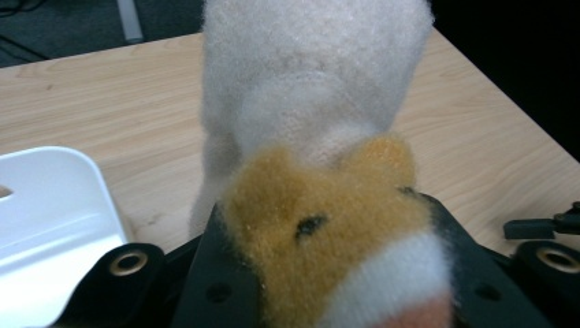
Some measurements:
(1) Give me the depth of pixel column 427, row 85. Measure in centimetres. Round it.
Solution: Around 45 cm.
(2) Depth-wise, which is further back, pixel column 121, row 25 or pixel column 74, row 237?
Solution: Pixel column 121, row 25.
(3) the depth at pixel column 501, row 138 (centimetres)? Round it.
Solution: Around 41 cm.
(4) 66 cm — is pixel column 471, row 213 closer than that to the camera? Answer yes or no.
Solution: Yes.
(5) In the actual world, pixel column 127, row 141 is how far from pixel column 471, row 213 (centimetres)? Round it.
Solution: Around 39 cm.
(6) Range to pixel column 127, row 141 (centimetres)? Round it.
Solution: Around 31 cm.
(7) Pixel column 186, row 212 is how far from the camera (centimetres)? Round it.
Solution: Around 28 cm.
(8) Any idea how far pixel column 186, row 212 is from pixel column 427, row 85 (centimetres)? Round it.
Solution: Around 39 cm.
